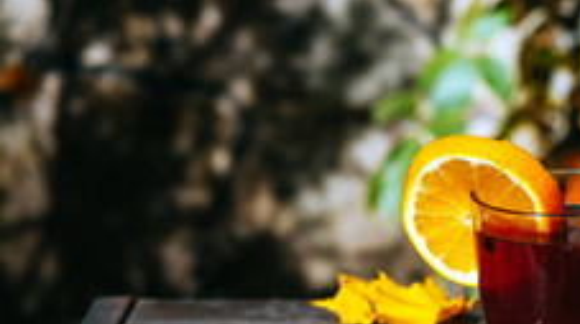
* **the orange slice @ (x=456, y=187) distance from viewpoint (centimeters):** 89
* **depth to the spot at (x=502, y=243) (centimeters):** 84
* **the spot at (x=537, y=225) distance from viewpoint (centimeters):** 83
